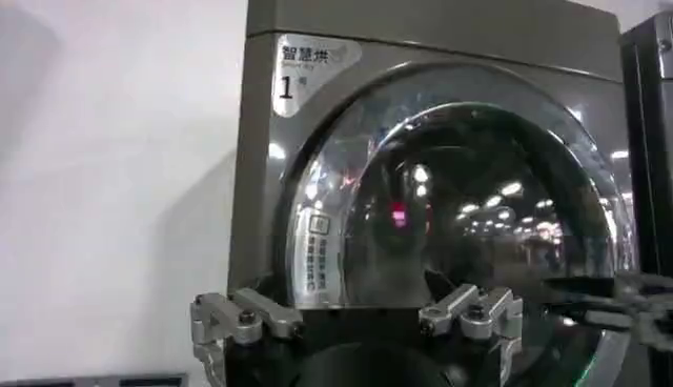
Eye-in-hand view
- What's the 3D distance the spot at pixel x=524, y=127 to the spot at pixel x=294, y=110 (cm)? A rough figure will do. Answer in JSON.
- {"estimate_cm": 36}
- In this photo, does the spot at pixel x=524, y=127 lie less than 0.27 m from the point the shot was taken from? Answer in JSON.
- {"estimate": false}
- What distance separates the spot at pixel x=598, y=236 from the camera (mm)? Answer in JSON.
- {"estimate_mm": 549}
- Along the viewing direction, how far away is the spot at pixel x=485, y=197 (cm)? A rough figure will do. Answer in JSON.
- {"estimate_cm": 57}
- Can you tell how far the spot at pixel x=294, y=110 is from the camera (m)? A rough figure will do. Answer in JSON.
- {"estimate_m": 0.49}
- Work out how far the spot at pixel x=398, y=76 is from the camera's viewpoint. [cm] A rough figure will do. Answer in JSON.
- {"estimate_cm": 52}
